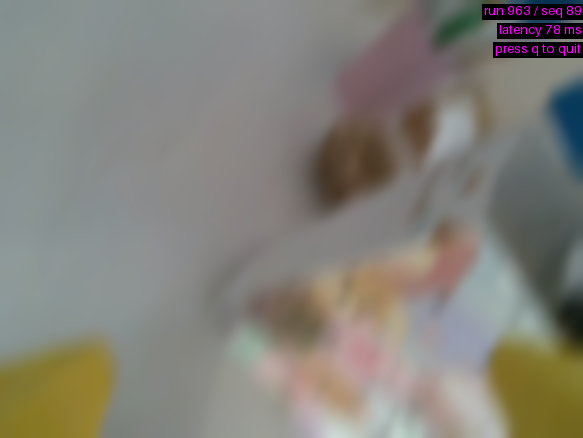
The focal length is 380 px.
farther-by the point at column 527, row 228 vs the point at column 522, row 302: 8.8 cm.
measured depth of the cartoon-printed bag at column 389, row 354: 21.6 cm.
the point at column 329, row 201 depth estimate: 46.4 cm.
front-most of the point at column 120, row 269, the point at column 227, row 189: The point at column 120, row 269.
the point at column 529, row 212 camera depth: 22.9 cm.
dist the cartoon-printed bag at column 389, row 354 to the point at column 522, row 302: 9.0 cm.
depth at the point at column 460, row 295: 16.3 cm.
